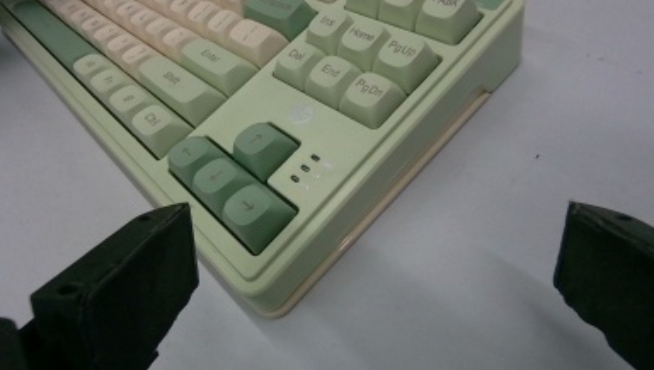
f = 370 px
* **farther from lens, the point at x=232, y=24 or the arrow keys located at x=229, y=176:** point at x=232, y=24
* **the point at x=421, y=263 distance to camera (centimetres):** 12
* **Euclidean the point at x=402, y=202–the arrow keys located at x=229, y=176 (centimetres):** 6
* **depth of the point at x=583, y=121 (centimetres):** 14
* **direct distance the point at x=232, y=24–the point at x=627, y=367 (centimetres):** 19
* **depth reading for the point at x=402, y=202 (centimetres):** 14
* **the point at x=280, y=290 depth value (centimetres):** 11
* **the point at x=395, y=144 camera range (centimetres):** 12
